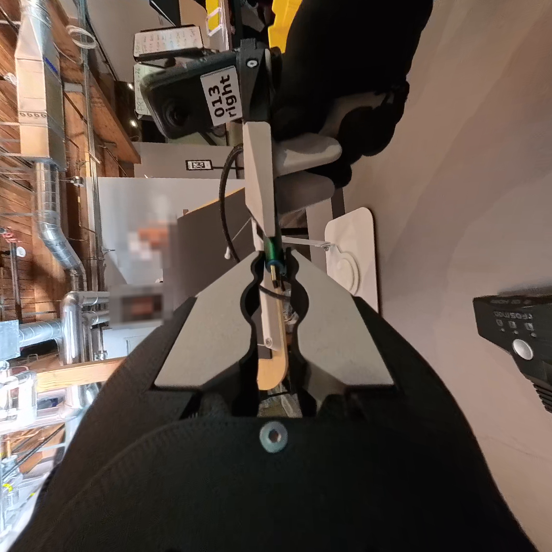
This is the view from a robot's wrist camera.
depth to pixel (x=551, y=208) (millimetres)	170
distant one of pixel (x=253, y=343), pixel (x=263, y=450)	pixel (x=253, y=343)
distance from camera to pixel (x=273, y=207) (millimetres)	122
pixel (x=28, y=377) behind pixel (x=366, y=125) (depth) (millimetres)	1822
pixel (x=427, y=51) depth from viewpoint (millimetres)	252
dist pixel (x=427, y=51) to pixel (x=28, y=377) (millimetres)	3072
